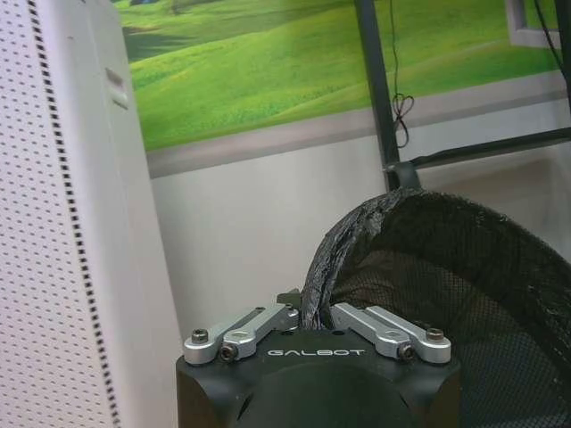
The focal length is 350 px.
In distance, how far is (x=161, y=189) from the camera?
107.9cm

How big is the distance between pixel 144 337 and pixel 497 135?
1060 millimetres

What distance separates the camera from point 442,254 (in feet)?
0.914

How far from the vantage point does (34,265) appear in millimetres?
565

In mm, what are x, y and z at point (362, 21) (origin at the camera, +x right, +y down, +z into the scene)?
(195, -505, 884)

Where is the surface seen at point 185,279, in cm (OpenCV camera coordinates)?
(-31.4, 18.4, 109.5)

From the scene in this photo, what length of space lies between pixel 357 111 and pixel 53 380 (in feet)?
3.113

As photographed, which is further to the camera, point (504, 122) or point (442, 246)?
point (504, 122)

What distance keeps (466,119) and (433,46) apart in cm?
23.0

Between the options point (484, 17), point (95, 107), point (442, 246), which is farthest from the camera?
point (484, 17)

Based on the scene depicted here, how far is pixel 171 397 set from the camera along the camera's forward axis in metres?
0.744

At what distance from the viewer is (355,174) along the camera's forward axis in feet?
3.425

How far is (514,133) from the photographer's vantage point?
1.009 m

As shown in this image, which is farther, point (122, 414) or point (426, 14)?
point (426, 14)

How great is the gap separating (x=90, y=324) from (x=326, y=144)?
75.8 cm

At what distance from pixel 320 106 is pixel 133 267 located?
686 mm

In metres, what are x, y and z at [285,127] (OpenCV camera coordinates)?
(-0.002, -0.276, 1.046)

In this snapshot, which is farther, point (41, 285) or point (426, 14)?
point (426, 14)

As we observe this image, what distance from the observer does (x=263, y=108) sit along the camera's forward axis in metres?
1.046

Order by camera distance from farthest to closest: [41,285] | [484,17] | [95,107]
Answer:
[484,17], [95,107], [41,285]

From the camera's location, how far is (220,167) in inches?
41.94

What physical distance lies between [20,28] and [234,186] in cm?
61.4

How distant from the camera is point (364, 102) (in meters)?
1.029
